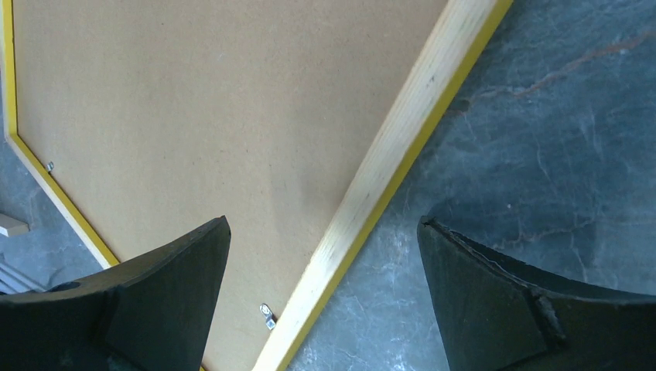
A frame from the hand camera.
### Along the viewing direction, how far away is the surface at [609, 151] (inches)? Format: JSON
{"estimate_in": 4.4}

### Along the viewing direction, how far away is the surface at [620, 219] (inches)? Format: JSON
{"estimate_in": 4.5}

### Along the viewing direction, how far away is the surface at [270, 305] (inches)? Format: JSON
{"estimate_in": 8.7}

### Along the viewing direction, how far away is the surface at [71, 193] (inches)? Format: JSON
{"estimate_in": 14.5}

